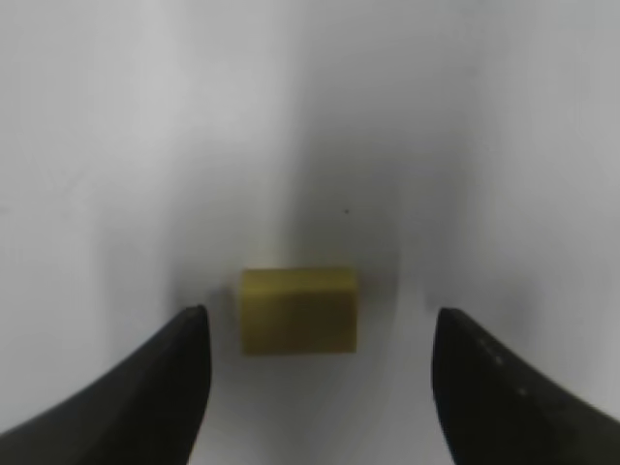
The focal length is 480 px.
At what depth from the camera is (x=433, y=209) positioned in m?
0.128

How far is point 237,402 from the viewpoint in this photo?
0.148 metres

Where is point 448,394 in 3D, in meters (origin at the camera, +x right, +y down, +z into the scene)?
(0.031, 0.040, 0.108)

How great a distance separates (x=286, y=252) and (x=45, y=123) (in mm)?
68

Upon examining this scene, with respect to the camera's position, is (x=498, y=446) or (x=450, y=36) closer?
(x=498, y=446)

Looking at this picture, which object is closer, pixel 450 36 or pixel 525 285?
pixel 450 36

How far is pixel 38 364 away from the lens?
5.57 inches

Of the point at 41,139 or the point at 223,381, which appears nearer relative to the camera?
the point at 41,139

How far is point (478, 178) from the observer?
0.125 metres

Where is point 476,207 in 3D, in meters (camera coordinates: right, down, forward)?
(0.044, -0.002, 0.128)

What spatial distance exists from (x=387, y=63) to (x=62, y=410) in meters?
0.096

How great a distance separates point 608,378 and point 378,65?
120 millimetres

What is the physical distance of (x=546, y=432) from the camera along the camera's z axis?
0.069 metres

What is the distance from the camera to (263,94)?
4.58 inches

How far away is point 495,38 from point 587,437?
0.087 meters

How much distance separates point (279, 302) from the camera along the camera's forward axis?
0.125m

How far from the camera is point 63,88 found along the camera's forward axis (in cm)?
11.5
